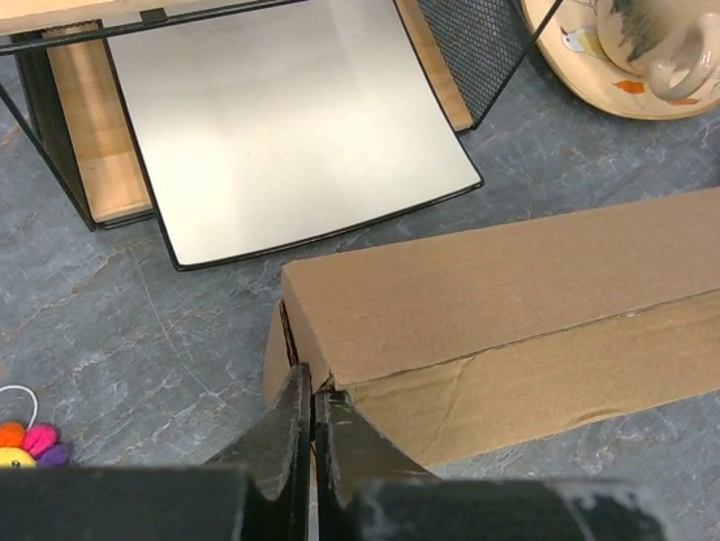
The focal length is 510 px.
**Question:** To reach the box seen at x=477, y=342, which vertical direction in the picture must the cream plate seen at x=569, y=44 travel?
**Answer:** down

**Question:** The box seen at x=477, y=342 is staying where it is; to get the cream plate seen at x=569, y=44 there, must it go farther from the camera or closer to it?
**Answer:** closer

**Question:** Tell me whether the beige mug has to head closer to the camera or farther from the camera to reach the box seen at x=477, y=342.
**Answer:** closer

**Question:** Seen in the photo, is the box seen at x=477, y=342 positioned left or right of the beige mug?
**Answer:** left

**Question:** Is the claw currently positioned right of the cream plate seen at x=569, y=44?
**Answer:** nope

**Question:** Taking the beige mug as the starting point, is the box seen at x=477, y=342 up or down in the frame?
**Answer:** down

